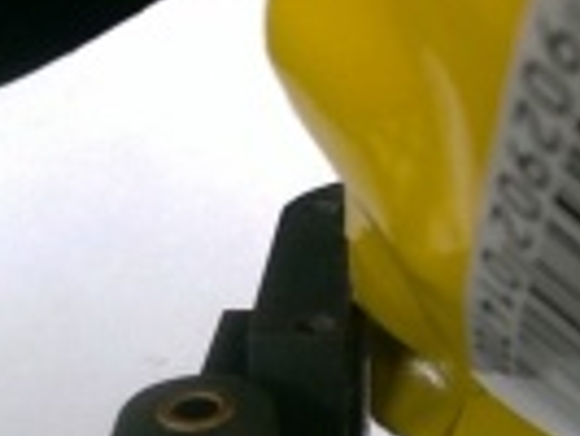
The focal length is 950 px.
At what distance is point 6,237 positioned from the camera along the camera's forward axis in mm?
348

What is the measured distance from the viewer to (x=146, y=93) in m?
0.389

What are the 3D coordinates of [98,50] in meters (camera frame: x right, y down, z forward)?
(-0.081, -0.073, 0.422)

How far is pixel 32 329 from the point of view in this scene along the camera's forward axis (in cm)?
31.2

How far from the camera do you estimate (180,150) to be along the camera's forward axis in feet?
1.172

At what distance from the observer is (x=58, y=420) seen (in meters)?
0.284

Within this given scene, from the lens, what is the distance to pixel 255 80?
37.6 centimetres

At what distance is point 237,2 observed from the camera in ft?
1.381

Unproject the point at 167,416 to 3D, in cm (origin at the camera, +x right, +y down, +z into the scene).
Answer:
(-0.9, 1.5, 7.5)

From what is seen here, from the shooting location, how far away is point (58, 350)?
0.995 ft

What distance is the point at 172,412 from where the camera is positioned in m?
0.075
